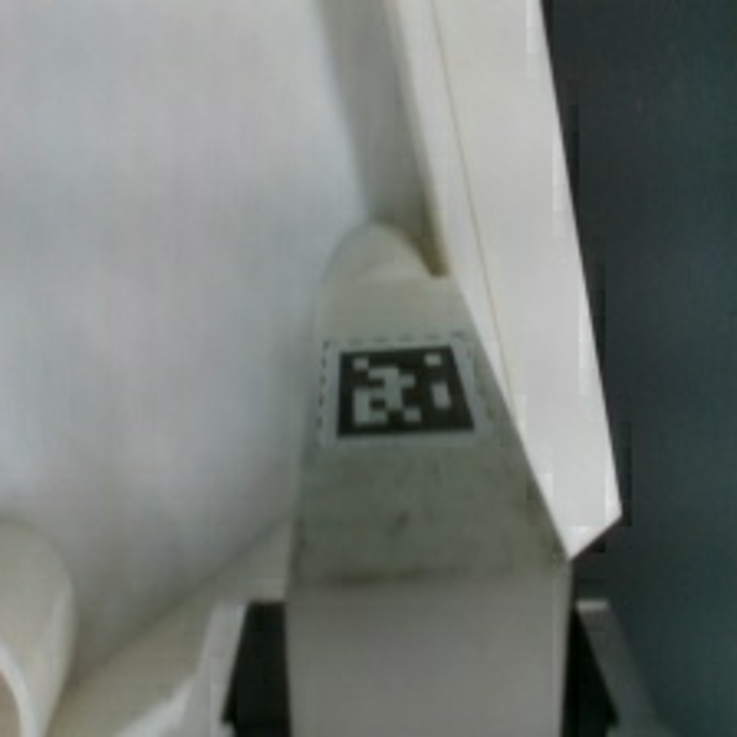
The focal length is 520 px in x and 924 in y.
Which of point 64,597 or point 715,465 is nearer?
point 64,597

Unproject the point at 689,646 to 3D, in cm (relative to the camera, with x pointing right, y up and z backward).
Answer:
(11.1, -5.6, -18.3)

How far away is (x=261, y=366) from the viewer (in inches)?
5.83

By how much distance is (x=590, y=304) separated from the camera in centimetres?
15.6

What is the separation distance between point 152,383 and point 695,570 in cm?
17.8

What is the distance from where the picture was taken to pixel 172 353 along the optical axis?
14.5 cm

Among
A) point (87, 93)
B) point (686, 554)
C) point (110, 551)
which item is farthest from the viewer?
point (686, 554)

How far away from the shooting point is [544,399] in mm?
129

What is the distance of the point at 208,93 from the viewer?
0.439ft

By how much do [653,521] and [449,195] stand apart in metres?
0.106

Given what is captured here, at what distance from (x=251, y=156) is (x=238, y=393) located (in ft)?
0.124

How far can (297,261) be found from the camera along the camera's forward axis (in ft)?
0.471

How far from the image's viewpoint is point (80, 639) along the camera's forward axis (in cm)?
15.8

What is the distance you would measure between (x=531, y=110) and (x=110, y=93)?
0.103 meters

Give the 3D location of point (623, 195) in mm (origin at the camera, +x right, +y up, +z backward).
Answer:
(72, 27, -151)

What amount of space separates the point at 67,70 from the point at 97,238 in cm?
2.4

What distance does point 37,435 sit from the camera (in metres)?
0.146

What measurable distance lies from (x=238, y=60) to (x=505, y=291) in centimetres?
7.4

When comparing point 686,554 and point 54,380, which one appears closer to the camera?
point 54,380

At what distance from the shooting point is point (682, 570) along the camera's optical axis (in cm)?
17.7

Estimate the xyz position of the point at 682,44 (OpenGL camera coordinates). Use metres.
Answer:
(0.086, 0.050, -0.145)

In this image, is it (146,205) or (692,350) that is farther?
(692,350)

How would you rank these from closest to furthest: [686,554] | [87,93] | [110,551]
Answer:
[87,93] → [110,551] → [686,554]
